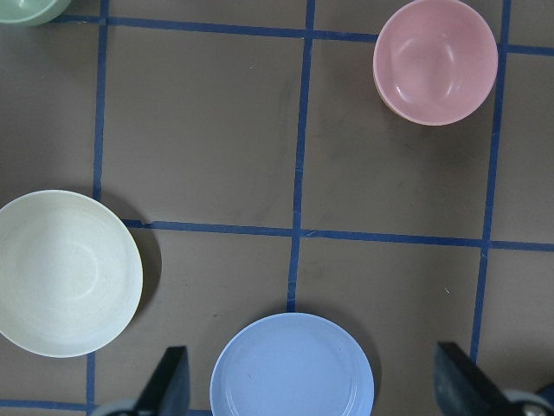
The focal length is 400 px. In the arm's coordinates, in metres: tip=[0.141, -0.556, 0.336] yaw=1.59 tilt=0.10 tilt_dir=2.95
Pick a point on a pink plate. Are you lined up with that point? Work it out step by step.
Pink plate: at (435, 56)
Where the gripper would land: (284, 251)
Error right in the image ≈ 0.186 m
Error up in the image ≈ 0.229 m
Image right, in the arm's axes = (cos(yaw), sin(yaw)) = (cos(1.59), sin(1.59)) = (-0.019, 1.000)
Image up, in the arm's axes = (-sin(yaw), cos(yaw)) = (-1.000, -0.019)
Move = error right * image right + error up * image up = 0.186 * (-0.019, 1.000) + 0.229 * (-1.000, -0.019) = (-0.233, 0.182) m
Goal = tip + move = (0.141, -0.556) + (-0.233, 0.182) = (-0.092, -0.374) m
Distance to move = sqrt((-0.233)^2 + 0.182^2) = 0.296 m
Lined up (within 0.02 m)? 0.296 >= 0.02, so no
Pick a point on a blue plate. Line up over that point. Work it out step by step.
Blue plate: at (293, 364)
Where the gripper would land: (284, 251)
Error right in the image ≈ 0.007 m
Error up in the image ≈ -0.144 m
Image right, in the arm's axes = (cos(yaw), sin(yaw)) = (cos(1.59), sin(1.59)) = (-0.019, 1.000)
Image up, in the arm's axes = (-sin(yaw), cos(yaw)) = (-1.000, -0.019)
Move = error right * image right + error up * image up = 0.007 * (-0.019, 1.000) + (-0.144) * (-1.000, -0.019) = (0.144, 0.010) m
Goal = tip + move = (0.141, -0.556) + (0.144, 0.010) = (0.285, -0.546) m
Distance to move = sqrt(0.144^2 + 0.010^2) = 0.144 m
Lined up before moving (within 0.02 m)? 0.144 >= 0.02, so no
